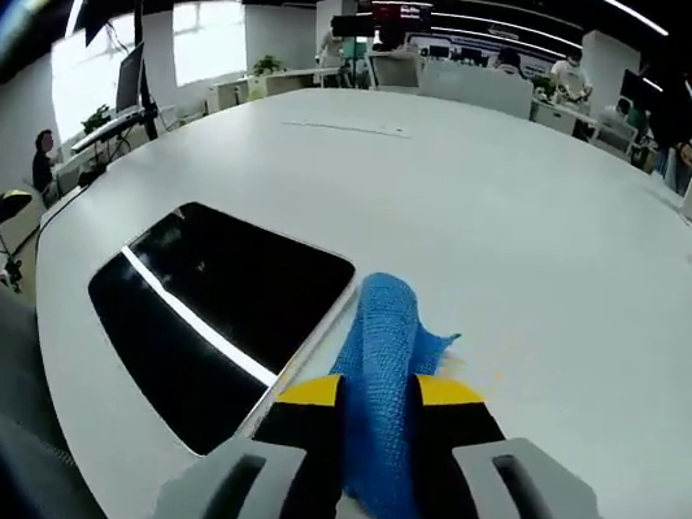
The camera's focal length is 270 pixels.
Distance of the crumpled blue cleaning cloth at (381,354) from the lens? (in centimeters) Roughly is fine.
Depth: 10cm.
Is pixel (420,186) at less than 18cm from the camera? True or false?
false
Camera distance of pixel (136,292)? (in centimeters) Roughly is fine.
About 17cm from the camera.
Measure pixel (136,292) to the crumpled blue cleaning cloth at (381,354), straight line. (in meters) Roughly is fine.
The distance is about 0.19m.
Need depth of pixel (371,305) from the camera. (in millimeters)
Maybe 117mm.
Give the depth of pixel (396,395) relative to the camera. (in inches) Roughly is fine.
Its depth is about 3in.
